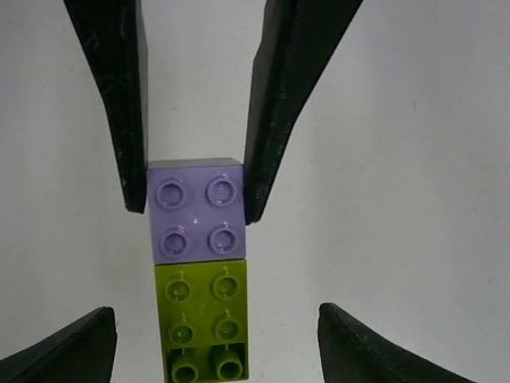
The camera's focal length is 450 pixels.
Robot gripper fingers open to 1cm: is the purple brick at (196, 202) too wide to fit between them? Yes
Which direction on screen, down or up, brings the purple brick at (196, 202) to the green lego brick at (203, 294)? Down
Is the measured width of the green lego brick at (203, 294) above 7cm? No
